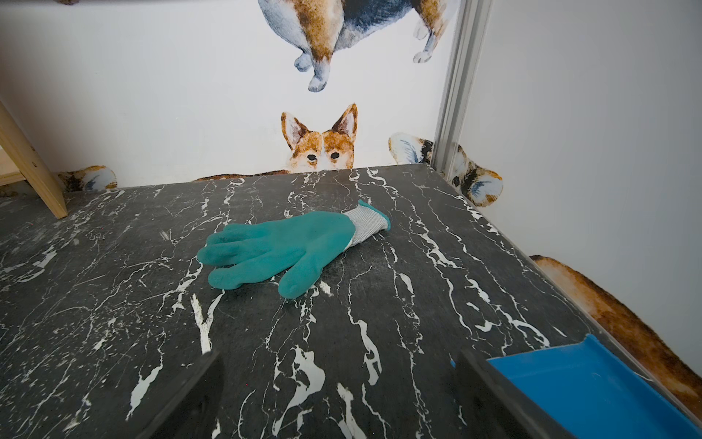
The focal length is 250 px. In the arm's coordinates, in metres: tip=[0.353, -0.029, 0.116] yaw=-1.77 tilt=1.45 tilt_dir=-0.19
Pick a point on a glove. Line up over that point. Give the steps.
Glove: pixel (288, 246)
Going straight down, the gripper lands: below the picture
Error right in the picture ≈ -0.064 m
Error up in the picture ≈ 0.171 m
Picture right, in the arm's axes = (cos(yaw), sin(yaw)) = (cos(-1.77), sin(-1.77)) = (-0.198, -0.980)
Picture up, in the arm's axes = (-sin(yaw), cos(yaw)) = (0.980, -0.198)
Move = error right · picture right + error up · picture up = -0.064 · (-0.198, -0.980) + 0.171 · (0.980, -0.198) = (0.180, 0.029) m
Goal = tip + move = (0.353, -0.029) + (0.180, 0.029) = (0.533, 0.000) m
Length of the move = √(0.180² + 0.029²) = 0.182 m
Lined up before the move (within 0.02 m)? 0.182 ≥ 0.02, so no
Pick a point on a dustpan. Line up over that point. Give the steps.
Dustpan: pixel (592, 391)
Going straight down, the gripper lands: below the picture
Error right in the picture ≈ 0.183 m
Error up in the picture ≈ 0.037 m
Picture right, in the arm's axes = (cos(yaw), sin(yaw)) = (cos(-1.77), sin(-1.77)) = (-0.198, -0.980)
Picture up, in the arm's axes = (-sin(yaw), cos(yaw)) = (0.980, -0.198)
Move = error right · picture right + error up · picture up = 0.183 · (-0.198, -0.980) + 0.037 · (0.980, -0.198) = (0.000, -0.187) m
Goal = tip + move = (0.353, -0.029) + (0.000, -0.187) = (0.353, -0.216) m
Length of the move = √(0.000² + (-0.187)²) = 0.187 m
Lined up before the move (within 0.02 m)? 0.187 ≥ 0.02, so no
